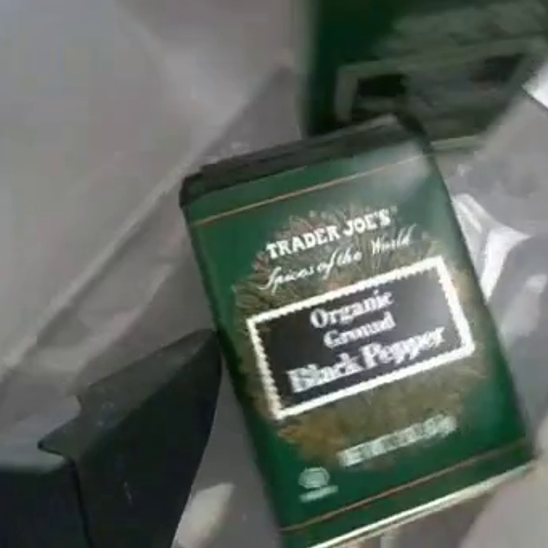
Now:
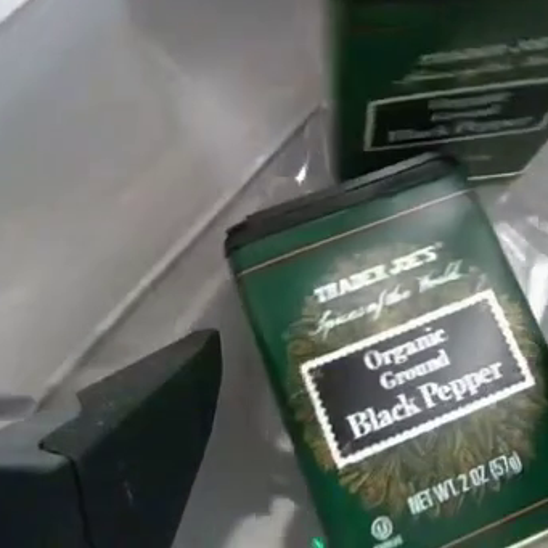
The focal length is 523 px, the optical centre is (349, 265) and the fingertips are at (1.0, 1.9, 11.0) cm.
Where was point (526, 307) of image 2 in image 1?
[473, 275]
